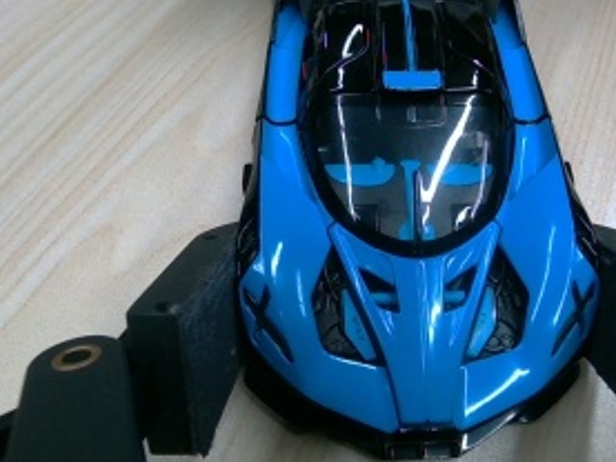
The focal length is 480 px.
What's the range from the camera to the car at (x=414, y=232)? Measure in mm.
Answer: 78 mm.
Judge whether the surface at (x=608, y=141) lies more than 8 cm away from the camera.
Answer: Yep.
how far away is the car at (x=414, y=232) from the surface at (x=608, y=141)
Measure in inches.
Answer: 3.2 in.
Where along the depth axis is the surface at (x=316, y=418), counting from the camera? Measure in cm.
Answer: 7.7 cm.
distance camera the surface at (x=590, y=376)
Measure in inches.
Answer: 3.6 in.
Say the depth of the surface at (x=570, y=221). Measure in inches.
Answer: 3.0 in.
